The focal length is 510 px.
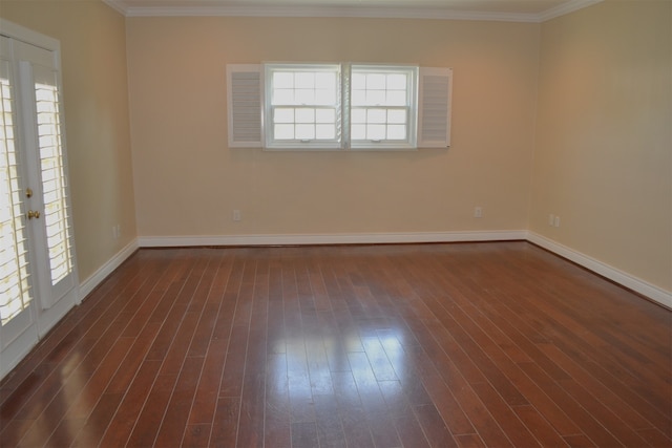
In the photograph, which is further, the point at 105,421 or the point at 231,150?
the point at 231,150

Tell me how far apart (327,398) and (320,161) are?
3.59m

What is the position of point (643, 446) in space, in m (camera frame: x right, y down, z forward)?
(1.42, 1.03, 2.33)

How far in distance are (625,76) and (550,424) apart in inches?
136

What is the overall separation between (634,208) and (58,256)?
4.74 m

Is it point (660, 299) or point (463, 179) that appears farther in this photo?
point (463, 179)

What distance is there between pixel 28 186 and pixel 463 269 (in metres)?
3.87

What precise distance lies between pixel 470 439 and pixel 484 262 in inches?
128

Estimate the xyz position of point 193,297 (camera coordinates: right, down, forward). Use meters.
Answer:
(-1.21, 0.63, 4.30)

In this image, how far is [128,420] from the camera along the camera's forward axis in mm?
2520

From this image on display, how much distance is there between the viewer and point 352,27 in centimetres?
568

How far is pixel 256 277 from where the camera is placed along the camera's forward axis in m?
4.87

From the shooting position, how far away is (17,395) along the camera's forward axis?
8.91 ft

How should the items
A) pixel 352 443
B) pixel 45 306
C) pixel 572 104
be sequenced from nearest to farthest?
1. pixel 352 443
2. pixel 45 306
3. pixel 572 104

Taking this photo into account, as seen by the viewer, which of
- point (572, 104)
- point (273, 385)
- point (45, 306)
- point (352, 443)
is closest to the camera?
point (352, 443)

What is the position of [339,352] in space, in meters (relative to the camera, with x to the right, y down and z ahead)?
(0.02, 0.84, 3.30)

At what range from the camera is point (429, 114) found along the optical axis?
5.89 metres

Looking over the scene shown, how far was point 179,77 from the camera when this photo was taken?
562cm

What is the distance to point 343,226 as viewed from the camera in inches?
240

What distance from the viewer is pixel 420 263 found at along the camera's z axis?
5371 millimetres

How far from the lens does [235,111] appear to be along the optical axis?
567 centimetres

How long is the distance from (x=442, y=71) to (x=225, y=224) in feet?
10.1

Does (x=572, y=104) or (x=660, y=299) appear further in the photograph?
(x=572, y=104)
